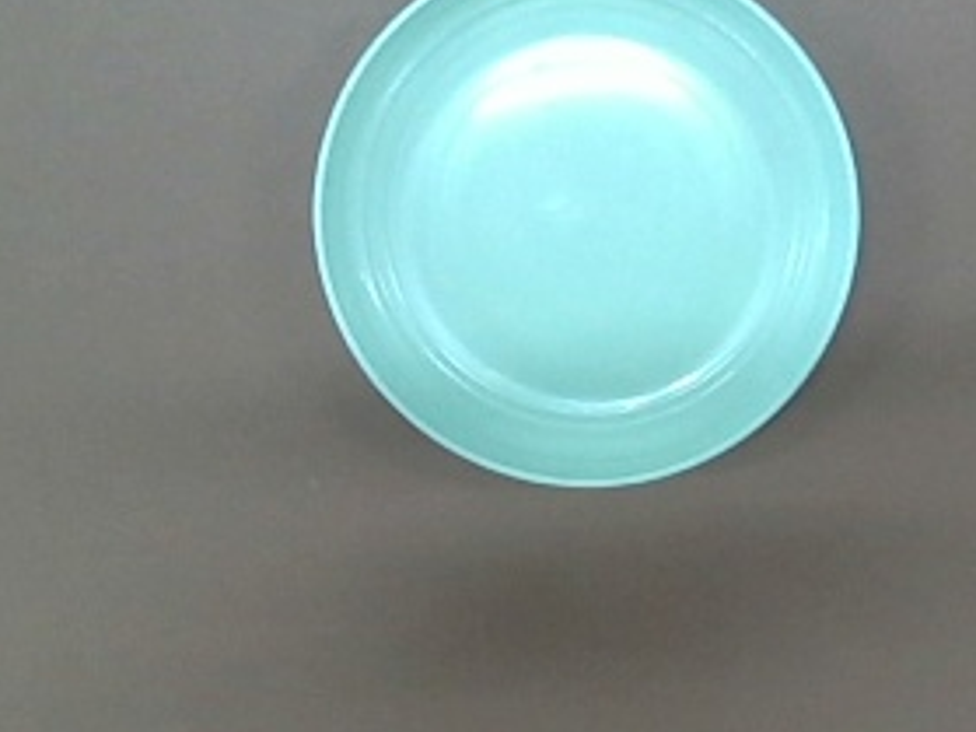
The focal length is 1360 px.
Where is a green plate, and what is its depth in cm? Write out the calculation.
Location: (592, 201)
Edge pixels: (393, 22), (779, 409)
Size in the image = sqrt((779 - 393)**2 + (409 - 22)**2) = 547 px
True size ~ 19.8 cm
Depth = focal length * true size / size in the image = 1360 * 19.8 / 547 = 49.2 cm
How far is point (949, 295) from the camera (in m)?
0.52
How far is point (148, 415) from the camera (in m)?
0.53
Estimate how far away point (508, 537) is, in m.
0.54
